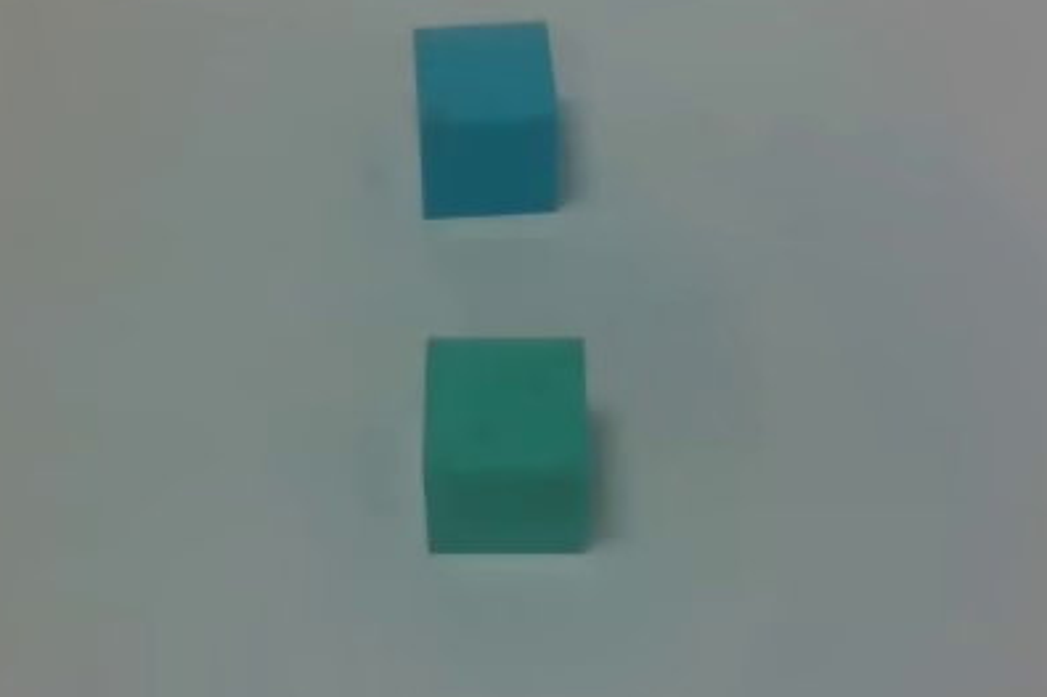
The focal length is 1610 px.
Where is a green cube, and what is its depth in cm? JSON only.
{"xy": [510, 446], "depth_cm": 38.9}
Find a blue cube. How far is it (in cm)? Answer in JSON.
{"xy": [489, 117], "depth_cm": 45.6}
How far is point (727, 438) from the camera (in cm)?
43.5
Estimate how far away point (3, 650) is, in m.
0.396
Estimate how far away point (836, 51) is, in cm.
53.4
